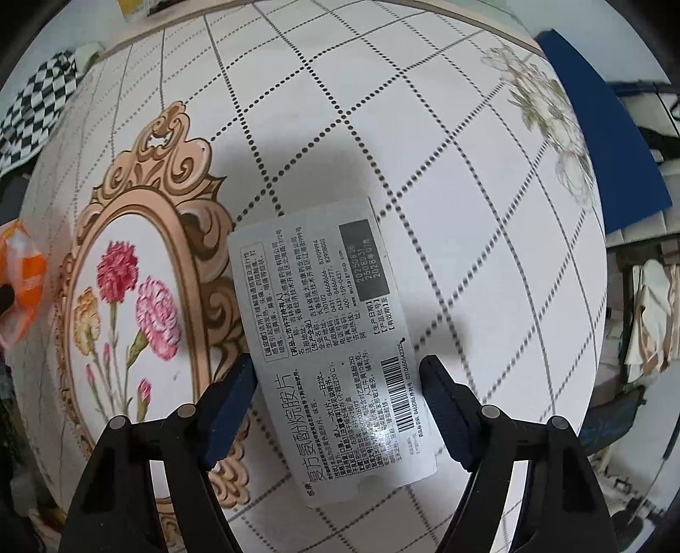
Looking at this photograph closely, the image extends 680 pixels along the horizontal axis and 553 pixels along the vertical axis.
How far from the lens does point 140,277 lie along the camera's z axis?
0.11 metres

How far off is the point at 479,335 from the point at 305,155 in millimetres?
119

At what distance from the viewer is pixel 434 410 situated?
0.09 metres

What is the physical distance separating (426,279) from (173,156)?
15.1 centimetres

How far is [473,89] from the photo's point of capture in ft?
0.38

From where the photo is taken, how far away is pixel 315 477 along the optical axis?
0.10 meters

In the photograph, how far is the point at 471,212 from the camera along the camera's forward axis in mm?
111

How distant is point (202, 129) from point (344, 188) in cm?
9.3

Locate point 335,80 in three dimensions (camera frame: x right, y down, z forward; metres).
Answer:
(-0.001, -0.119, 0.115)

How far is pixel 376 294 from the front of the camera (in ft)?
0.34

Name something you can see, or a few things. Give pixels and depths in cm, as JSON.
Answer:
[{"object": "flower medallion", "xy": [127, 306], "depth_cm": 11.2}, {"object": "box", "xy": [327, 353], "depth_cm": 10.1}]

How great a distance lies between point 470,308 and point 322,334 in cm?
6.8

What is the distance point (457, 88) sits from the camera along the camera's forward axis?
11.4 cm

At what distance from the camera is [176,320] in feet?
0.37

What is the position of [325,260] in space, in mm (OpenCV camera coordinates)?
(-5, -10, 101)
